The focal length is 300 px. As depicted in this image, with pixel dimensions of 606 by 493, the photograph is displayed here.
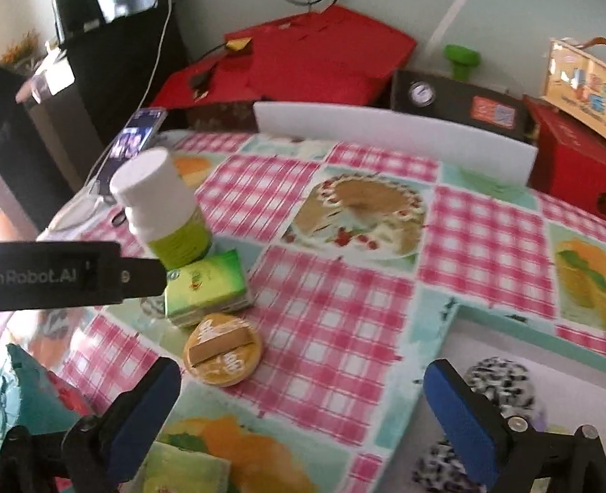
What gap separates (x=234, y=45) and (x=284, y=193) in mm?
481

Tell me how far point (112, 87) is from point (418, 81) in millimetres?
606

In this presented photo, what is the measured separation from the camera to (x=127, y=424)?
60mm

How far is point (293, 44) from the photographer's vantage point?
1.159 ft

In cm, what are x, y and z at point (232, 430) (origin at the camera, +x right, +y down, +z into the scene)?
(-4.2, 10.8, 14.9)

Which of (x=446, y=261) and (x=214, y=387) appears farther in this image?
(x=446, y=261)

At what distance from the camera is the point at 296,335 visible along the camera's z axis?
0.192 metres

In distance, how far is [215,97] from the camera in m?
0.478

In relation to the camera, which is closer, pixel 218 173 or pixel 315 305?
pixel 315 305

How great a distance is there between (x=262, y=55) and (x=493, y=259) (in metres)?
0.398

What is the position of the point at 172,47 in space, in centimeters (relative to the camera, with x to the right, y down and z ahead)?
(-31.6, -49.8, 56.4)

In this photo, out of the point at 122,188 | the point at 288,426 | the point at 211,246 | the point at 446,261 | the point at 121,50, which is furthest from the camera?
the point at 121,50

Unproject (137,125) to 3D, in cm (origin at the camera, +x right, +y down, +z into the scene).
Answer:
(-25.5, -19.5, 38.8)

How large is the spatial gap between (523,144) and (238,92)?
0.437 metres

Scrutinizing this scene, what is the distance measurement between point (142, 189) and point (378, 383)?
0.193 m

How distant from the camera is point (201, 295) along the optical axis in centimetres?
19.7

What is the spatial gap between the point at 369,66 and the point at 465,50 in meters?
0.265

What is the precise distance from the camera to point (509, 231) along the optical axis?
0.747 ft

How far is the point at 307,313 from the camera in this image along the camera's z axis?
20.2 centimetres

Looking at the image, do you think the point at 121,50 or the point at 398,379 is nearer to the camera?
the point at 398,379

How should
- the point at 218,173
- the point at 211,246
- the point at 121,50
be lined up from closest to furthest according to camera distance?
the point at 211,246 < the point at 218,173 < the point at 121,50

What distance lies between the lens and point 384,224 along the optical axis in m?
0.251

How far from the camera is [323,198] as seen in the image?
0.284 meters
